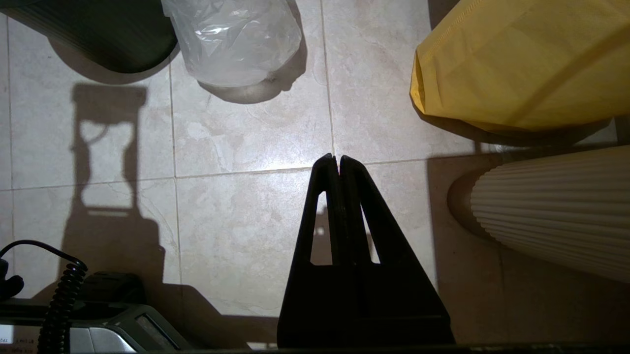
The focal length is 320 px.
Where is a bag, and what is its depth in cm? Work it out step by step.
Location: (239, 35)
Edge pixels: (179, 43), (299, 43)
Size in the image = 299 - 179 = 120 px
Actual size ≈ 17.5 cm
Depth = focal length × actual size / size in the image = 320 × 17.5 / 120 = 46.7 cm
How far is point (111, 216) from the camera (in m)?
0.601
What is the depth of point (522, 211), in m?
0.401
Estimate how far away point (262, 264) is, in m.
0.602
